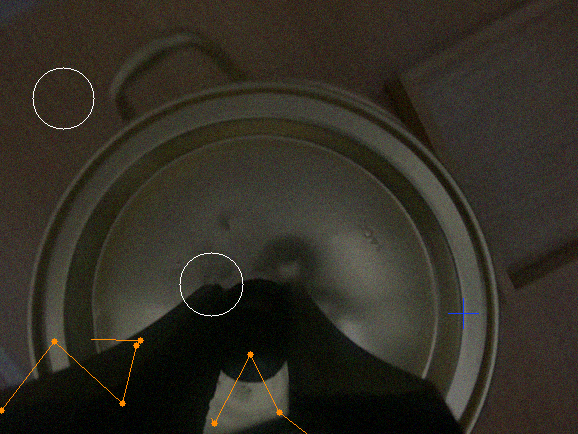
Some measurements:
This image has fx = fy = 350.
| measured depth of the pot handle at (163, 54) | 223 millimetres |
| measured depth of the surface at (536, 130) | 227 millimetres |
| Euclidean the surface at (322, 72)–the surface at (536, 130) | 145 millimetres |
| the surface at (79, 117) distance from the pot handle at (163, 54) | 68 millimetres |
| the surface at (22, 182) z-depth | 228 millimetres |
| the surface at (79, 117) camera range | 225 millimetres |
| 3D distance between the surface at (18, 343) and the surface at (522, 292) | 339 millimetres |
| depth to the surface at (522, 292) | 223 millimetres |
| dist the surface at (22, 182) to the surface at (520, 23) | 328 millimetres |
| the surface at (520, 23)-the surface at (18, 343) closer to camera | the surface at (520, 23) |
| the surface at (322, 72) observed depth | 228 millimetres |
